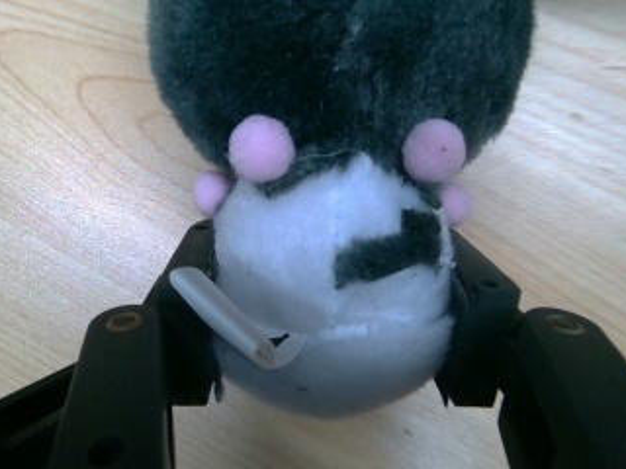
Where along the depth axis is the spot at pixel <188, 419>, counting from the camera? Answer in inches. Depth: 5.0 inches.
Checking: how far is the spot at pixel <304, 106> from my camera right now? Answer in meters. It's roughly 0.063 meters from the lens.
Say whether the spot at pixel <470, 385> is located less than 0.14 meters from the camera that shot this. Yes
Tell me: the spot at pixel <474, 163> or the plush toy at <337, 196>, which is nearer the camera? It's the plush toy at <337, 196>.
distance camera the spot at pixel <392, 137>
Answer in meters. Its depth is about 0.066 meters.
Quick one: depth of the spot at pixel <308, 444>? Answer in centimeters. Close to 12.8 centimeters.
